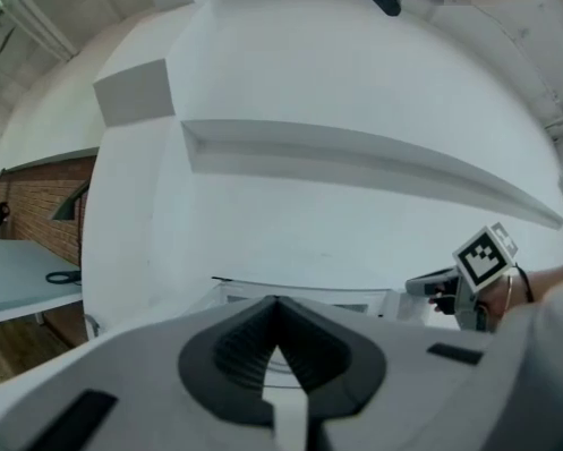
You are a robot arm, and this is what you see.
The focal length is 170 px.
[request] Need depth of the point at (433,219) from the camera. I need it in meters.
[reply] around 0.655m
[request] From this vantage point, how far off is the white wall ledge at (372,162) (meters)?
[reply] around 0.659m
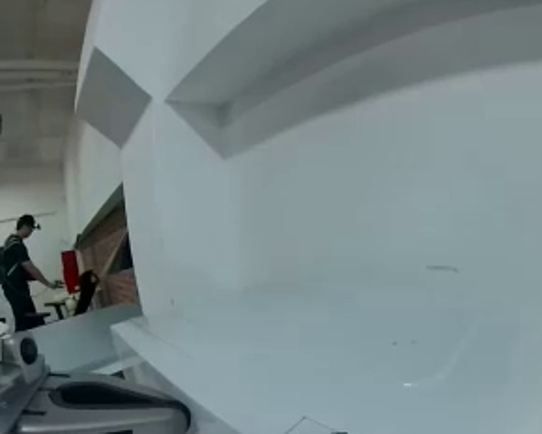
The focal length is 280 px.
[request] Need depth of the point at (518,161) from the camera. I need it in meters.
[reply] around 0.286m
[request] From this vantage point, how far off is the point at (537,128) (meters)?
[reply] around 0.266m
